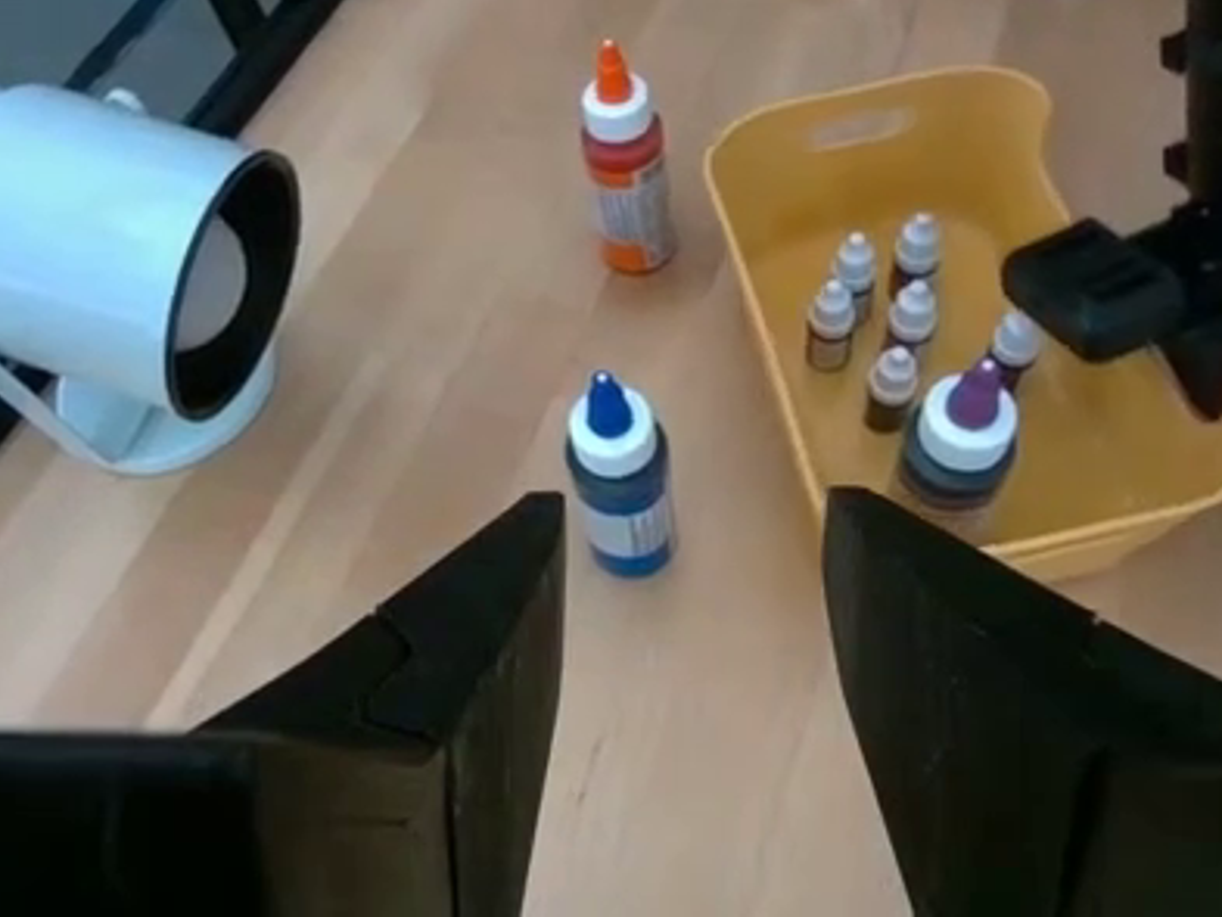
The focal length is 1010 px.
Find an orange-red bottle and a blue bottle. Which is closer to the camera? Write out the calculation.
Orange-red bottle: pixel (623, 166), depth ≈ 42.0 cm
Blue bottle: pixel (620, 474), depth ≈ 32.6 cm
Compare the depths: 32.6 < 42.0
Answer: blue bottle
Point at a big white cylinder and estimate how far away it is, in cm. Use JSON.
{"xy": [45, 219], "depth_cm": 33.7}
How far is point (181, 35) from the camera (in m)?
2.10
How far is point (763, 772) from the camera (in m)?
0.35
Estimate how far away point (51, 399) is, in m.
0.45
